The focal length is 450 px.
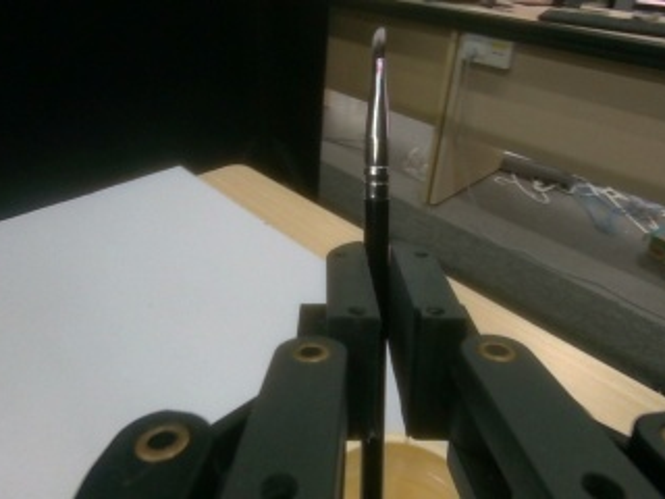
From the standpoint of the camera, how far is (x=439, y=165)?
1.599 m

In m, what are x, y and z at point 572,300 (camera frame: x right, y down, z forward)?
(0.705, 0.150, 1.319)

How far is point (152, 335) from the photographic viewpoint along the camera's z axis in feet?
1.194

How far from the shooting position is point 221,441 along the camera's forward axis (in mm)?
61

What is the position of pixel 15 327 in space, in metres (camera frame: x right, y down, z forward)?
(-0.258, 0.063, 0.364)

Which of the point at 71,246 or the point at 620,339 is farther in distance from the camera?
the point at 620,339

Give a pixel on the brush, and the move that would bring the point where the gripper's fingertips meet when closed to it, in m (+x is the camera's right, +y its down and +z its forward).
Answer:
(377,156), offset (0.001, -0.029, -0.014)

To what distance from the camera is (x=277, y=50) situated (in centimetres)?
117.8

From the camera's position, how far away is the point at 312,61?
122.3cm

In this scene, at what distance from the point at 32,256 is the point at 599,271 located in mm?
1508

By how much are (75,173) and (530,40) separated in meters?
1.045

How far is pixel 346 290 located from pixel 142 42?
934mm

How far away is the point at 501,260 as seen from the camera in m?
1.452

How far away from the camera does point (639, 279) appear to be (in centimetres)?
139.7

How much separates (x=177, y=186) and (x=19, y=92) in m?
0.374

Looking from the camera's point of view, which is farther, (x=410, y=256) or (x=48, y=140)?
(x=48, y=140)

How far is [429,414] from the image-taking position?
0.265 feet

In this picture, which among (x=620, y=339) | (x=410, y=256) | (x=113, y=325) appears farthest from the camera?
(x=620, y=339)
